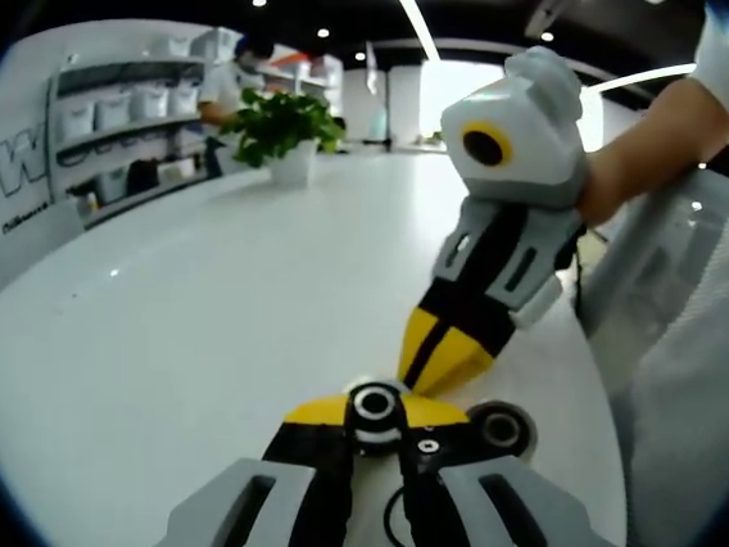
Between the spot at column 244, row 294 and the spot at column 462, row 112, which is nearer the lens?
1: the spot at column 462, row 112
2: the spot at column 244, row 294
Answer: 1
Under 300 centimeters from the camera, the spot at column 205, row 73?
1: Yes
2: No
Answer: 1
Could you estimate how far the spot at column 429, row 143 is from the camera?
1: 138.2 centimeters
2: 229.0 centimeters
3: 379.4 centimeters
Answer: 3
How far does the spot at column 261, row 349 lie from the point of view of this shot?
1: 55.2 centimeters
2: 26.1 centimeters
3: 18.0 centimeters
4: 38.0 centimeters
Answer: 3
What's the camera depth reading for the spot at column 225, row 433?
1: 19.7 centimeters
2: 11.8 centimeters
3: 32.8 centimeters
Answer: 2
